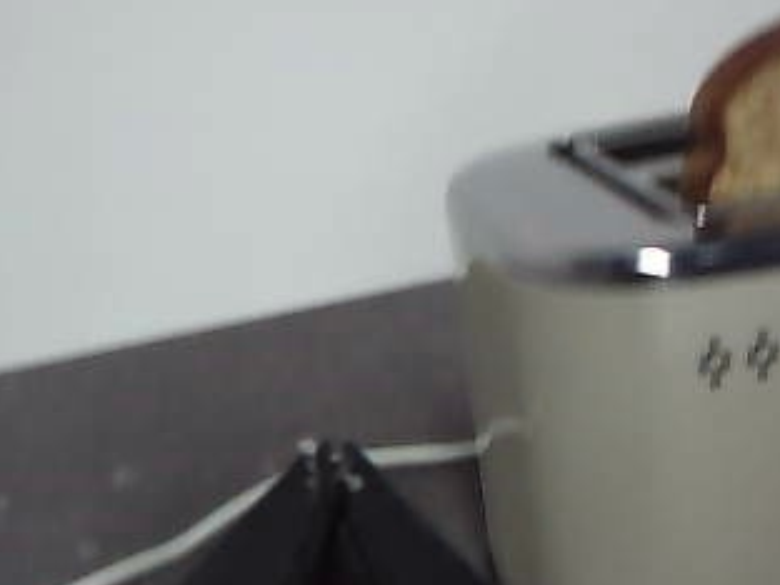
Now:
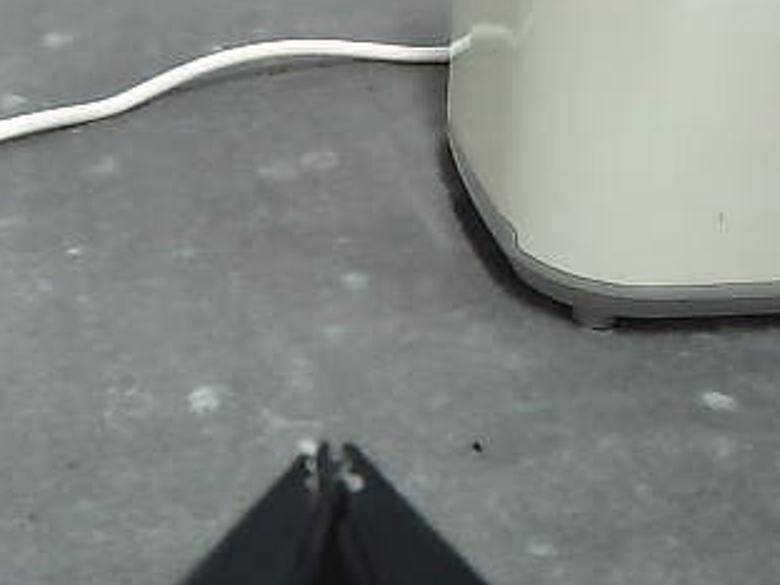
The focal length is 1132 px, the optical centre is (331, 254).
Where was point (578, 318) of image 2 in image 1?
out of view
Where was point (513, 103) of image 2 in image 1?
[544, 556]
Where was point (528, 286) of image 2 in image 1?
out of view
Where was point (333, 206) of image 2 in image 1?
out of view
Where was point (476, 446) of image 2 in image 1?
out of view
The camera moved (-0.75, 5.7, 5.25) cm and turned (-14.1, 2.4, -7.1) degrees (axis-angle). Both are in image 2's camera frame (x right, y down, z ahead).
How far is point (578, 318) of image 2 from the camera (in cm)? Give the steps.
Same point in image 1: out of view, so can't triangulate
Depth by eye ≈ 35.1 cm
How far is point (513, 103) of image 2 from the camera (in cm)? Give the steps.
Same point in image 1: (544, 556)
Lens distortion: small
Without the rotation = (544, 556) rotated by (14.1, -2.4, 7.1) degrees = (468, 290)
Shift in y = 290 - 103 = 187 px
Pixels from centre = 290 - 254 = 36 px
Depth = (focal length · move down - pixels from centre · move ahead) / shift = (1132 · 5.7 - 36 · 5.25) / 187 = (6452.4 - 189) / 187 = 6263.4 / 187 = 33.5 cm
